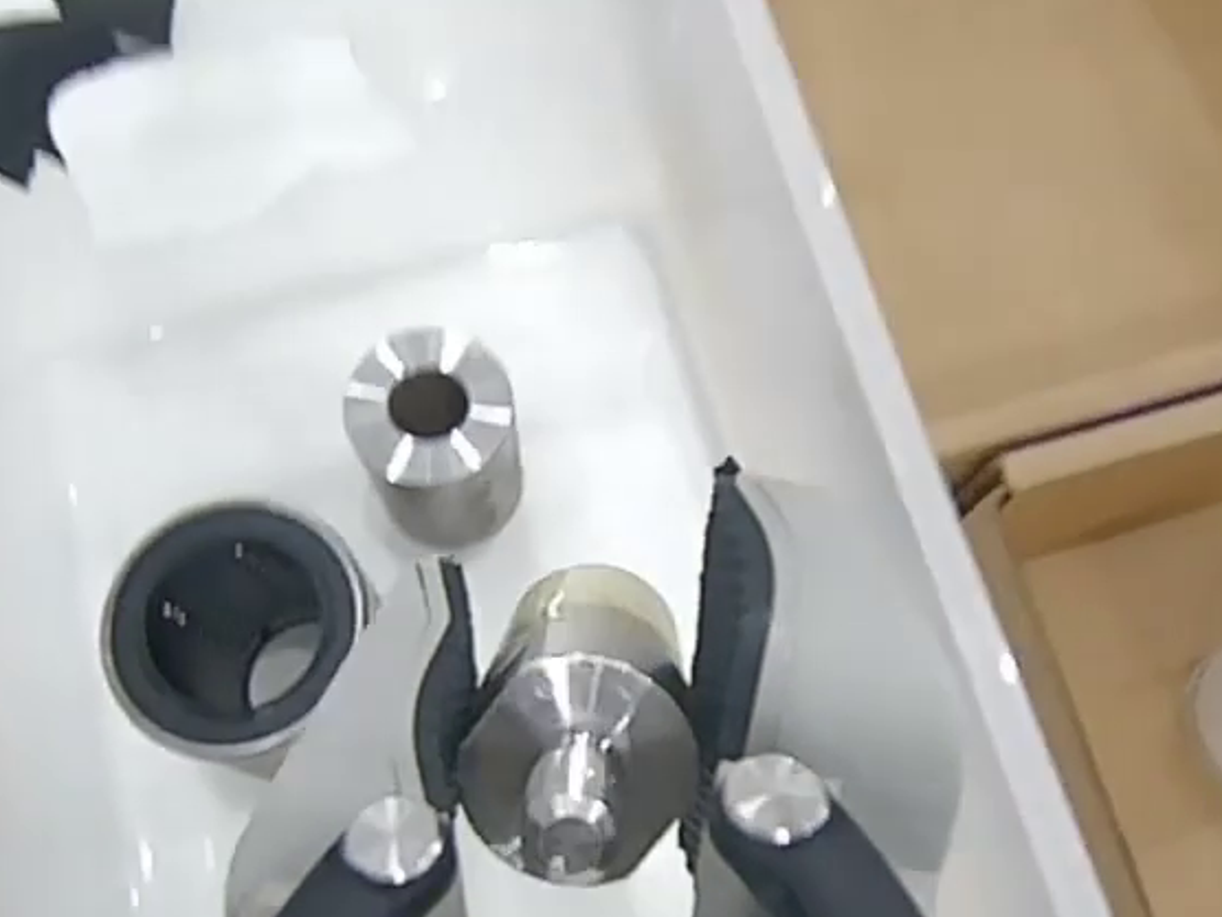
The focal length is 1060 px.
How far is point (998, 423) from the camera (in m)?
0.22
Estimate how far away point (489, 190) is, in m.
0.28
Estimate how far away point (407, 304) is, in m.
0.29
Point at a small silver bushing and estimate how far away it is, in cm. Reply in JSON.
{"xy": [427, 401], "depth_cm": 24.1}
